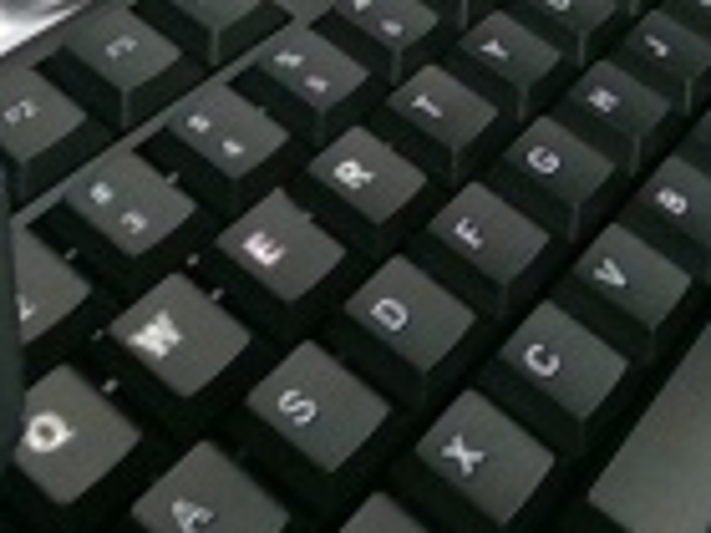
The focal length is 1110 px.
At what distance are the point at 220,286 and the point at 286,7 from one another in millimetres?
57

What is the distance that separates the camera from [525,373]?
0.147m

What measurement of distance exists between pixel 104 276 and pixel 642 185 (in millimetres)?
86

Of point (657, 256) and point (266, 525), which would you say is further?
point (657, 256)

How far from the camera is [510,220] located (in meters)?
0.160

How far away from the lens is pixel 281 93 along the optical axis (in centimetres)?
16.8

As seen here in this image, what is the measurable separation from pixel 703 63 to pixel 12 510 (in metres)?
0.131

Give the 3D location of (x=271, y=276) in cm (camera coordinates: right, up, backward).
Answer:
(-1.1, -0.1, -14.8)

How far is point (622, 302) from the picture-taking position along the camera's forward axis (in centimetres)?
15.6

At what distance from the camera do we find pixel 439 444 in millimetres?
140

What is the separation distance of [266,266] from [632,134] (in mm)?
65

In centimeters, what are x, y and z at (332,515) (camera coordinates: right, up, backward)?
(-0.3, -2.9, -13.5)

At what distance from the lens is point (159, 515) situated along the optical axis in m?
0.128

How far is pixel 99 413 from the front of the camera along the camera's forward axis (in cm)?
13.4

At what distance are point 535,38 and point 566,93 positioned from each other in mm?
13

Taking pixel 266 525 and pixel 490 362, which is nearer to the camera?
pixel 266 525

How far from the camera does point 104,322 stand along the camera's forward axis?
145 millimetres

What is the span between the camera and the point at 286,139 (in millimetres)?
161

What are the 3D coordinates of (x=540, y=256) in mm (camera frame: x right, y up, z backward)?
(27, 2, -159)
